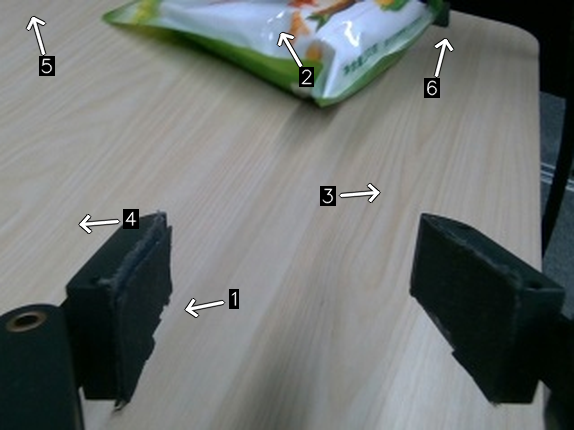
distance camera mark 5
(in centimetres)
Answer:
27.4
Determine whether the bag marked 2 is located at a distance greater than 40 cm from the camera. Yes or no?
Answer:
No.
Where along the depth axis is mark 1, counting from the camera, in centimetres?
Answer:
15.4
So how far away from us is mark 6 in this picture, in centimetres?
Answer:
31.8
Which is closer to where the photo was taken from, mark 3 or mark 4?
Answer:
mark 4
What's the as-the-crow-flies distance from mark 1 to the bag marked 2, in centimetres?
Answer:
16.0
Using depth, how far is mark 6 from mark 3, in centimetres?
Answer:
18.8
